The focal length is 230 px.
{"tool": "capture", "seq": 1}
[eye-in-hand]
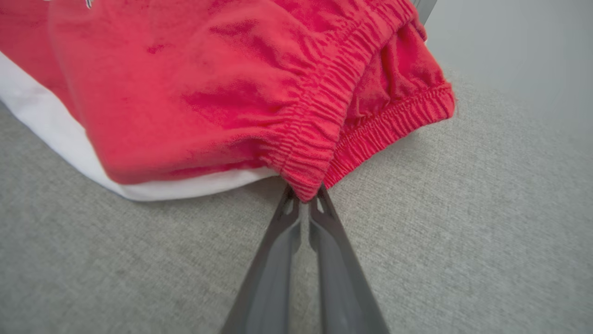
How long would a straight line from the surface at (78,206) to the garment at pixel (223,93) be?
roughly 89 mm
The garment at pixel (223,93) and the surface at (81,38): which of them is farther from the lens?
the surface at (81,38)
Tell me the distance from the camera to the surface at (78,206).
roughly 104 mm
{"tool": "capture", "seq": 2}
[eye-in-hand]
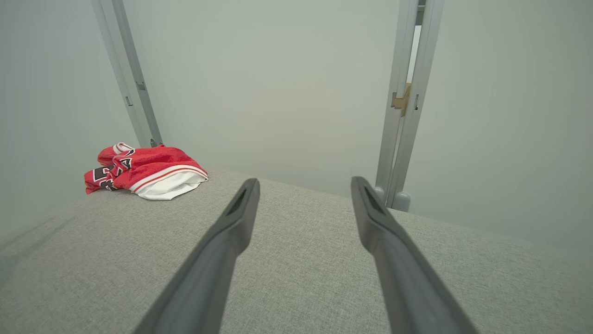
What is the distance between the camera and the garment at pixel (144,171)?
roughly 414 mm
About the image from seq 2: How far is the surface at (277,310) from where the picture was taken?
roughly 215 mm
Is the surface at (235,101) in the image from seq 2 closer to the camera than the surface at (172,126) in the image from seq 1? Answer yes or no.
no
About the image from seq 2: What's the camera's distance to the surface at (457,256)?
roughly 272 mm
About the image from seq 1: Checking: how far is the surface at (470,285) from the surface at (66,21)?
roughly 241 mm
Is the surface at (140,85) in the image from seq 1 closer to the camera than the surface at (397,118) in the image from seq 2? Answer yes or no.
yes
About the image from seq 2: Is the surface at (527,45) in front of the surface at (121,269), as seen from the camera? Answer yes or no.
no
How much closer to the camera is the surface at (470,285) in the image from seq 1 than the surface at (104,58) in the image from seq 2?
673 mm
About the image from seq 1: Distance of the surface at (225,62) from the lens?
roughly 91 mm
